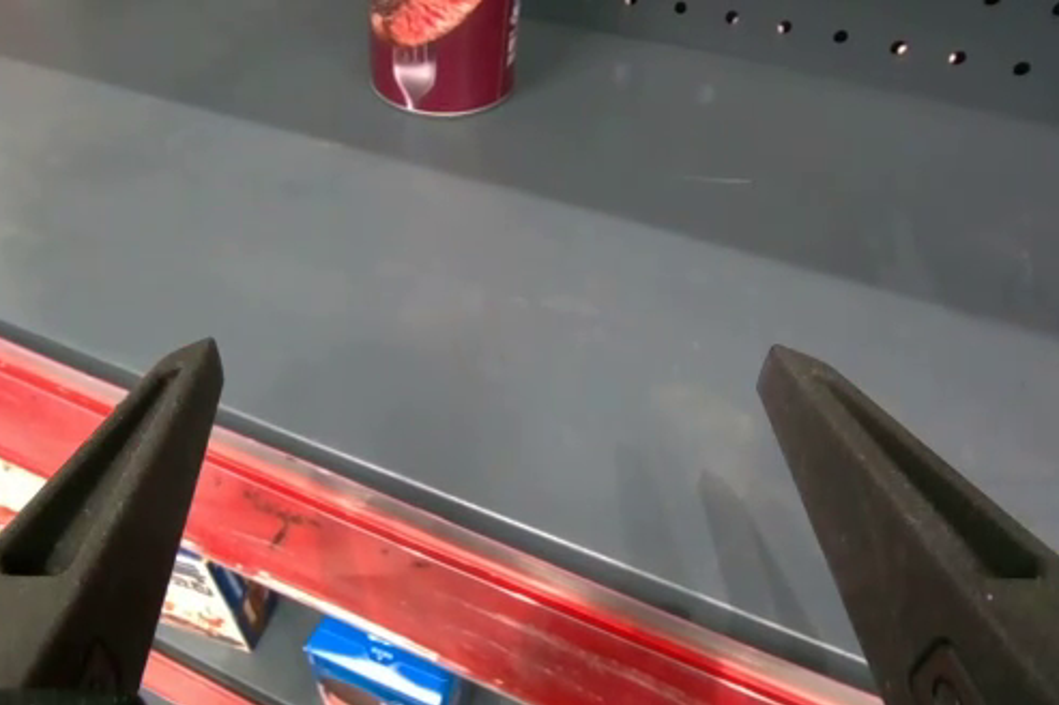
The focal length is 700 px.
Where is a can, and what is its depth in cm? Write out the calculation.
Pixel: (445, 54)
Opposite edges: (370, 58), (514, 58)
Apparent size = 514 - 370 = 144 px
Real size ≈ 5.6 cm
Distance from the camera = focal length * real size / apparent size = 700 * 5.6 / 144 = 27.2 cm
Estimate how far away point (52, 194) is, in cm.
23.9
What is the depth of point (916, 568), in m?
0.080
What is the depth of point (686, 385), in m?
0.184
